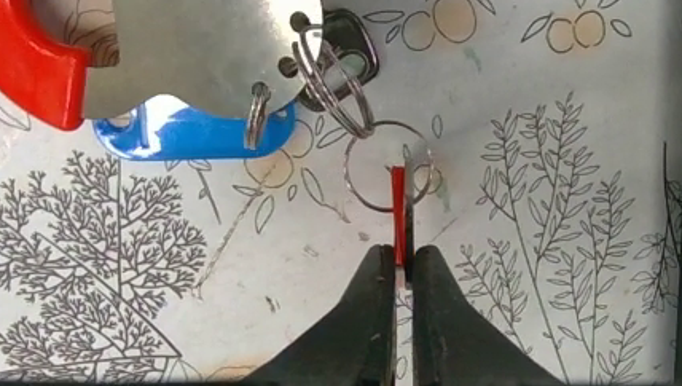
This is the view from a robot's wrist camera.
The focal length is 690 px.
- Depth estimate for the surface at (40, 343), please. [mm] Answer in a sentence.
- Its depth is about 191 millimetres.
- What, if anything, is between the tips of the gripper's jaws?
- A thin red object with a dark edge is between the tips of the gripper's jaws.
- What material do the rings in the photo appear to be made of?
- The rings appear to be made of metal.
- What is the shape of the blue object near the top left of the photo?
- The blue object is elongated with rounded corners.
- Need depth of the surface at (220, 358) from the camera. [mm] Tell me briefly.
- Estimated at 196 millimetres.
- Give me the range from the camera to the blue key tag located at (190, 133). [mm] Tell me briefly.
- Somewhere near 165 millimetres.
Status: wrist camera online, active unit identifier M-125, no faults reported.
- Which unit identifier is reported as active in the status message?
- M-125
